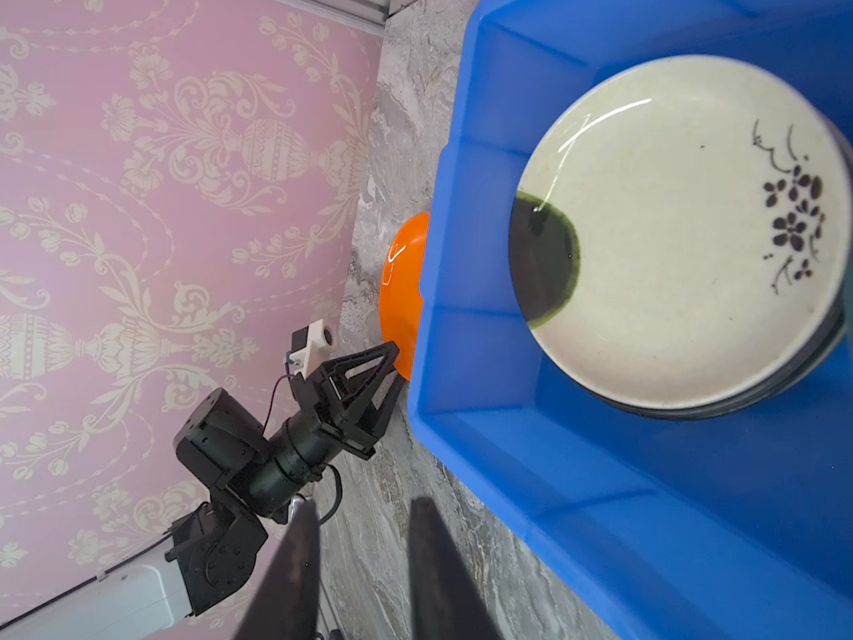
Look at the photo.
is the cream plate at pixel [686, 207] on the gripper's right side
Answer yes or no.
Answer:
Yes.
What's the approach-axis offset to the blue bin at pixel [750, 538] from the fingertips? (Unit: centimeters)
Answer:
It's 6.5 cm.
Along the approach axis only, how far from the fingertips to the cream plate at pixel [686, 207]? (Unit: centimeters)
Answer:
14.3 cm.
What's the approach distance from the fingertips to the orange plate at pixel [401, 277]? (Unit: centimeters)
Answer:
About 35.9 cm.
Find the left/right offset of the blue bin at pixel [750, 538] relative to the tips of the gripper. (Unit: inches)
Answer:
Probably 6.8 in right.
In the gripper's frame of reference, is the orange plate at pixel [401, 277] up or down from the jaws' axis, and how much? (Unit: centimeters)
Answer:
Go 14.0 cm down.
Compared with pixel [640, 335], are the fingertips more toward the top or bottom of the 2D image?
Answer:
The fingertips are closer to the bottom edge than pixel [640, 335].
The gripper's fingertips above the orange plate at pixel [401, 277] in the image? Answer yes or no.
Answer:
No.
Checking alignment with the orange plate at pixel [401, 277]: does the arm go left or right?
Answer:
Right, as far as I can tell.
